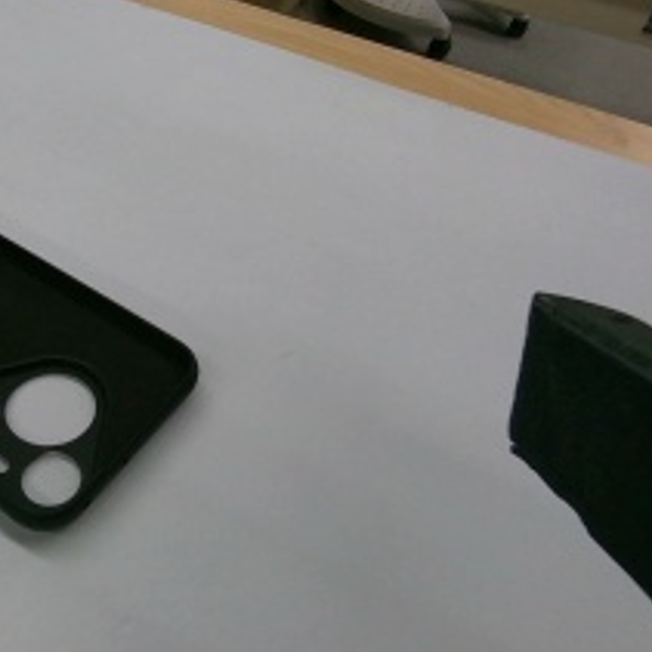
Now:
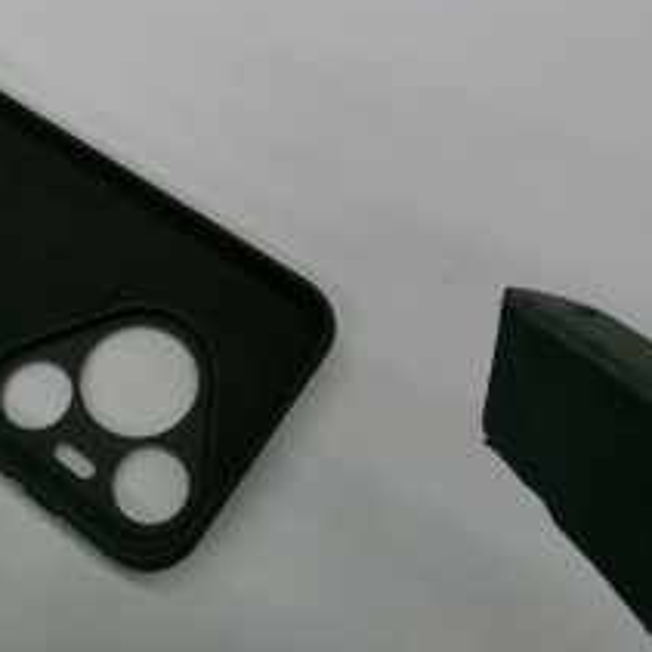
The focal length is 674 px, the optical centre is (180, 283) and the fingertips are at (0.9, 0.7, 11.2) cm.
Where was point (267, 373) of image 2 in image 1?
[146, 405]
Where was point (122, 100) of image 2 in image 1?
[58, 229]
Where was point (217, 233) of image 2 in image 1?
[118, 308]
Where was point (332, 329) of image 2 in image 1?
[195, 375]
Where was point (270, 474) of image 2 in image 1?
[143, 478]
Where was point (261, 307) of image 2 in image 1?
[145, 362]
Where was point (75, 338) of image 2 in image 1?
[5, 378]
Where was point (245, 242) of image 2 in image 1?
[137, 315]
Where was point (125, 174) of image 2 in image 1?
[53, 270]
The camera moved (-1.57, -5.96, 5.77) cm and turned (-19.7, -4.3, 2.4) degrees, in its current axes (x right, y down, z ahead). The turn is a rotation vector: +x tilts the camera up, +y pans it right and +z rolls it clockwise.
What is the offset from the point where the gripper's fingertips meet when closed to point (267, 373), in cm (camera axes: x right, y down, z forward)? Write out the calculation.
Match in image 1: (146, 405)
Lens distortion: small
Without the rotation = (146, 405) rotated by (19.7, 4.3, -2.4) degrees = (197, 171)
Shift in y = 171 - 373 = -202 px
Pixels from centre = 171 - 283 = -112 px
Depth = (focal length * move down - pixels from centre * move ahead) / shift = (674 * (-5.96) - (-112) * 5.77) / (-202) = (-4017.04 - (-646.24)) / (-202) = -3370.8 / (-202) = 16.7 cm
Right of the camera = (x - centre x) * depth / focal length = (267 - 180) * 16.7 / 674 = 2.2 cm
Down from the camera = (y - centre y) * depth / focal length = (373 - 283) * 16.7 / 674 = 2.2 cm
Offset = (right, down, depth) - fingertips = (2.2, 2.2, 16.7) - (0.9, 0.7, 11.2) = (1.3, 1.5, 5.5) cm
If I closed now, would that point be between the fingertips? no
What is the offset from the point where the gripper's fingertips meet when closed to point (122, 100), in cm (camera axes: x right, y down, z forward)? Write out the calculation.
Match in image 1: (58, 229)
Lens distortion: small
Without the rotation = (58, 229) rotated by (19.7, 4.3, -2.4) degrees = (94, -14)
Shift in y = -14 - 100 = -114 px
Pixels from centre = -14 - 283 = -297 px
Depth = (focal length * move down - pixels from centre * move ahead) / shift = (674 * (-5.96) - (-297) * 5.77) / (-114) = (-4017.04 - (-1713.69)) / (-114) = -2303.35 / (-114) = 20.2 cm
Right of the camera = (x - centre x) * depth / focal length = (122 - 180) * 20.2 / 674 = -1.7 cm
Down from the camera = (y - centre y) * depth / focal length = (100 - 283) * 20.2 / 674 = -5.5 cm
Offset = (right, down, depth) - fingertips = (-1.7, -5.5, 20.2) - (0.9, 0.7, 11.2) = (-2.6, -6.2, 9.0) cm
If I closed now, would that point be between the fingertips? no
